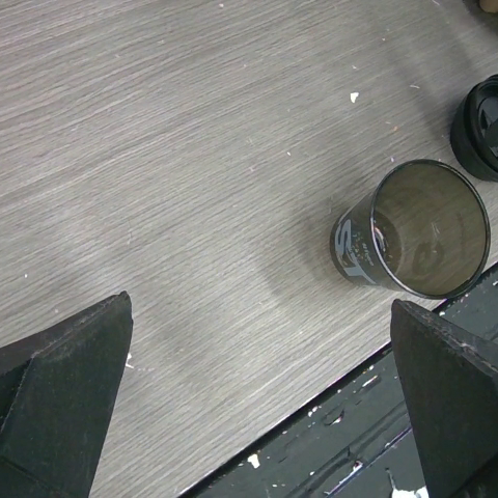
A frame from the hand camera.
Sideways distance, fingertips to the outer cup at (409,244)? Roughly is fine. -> Right by 11 centimetres
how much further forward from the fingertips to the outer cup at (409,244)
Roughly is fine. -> About 15 centimetres
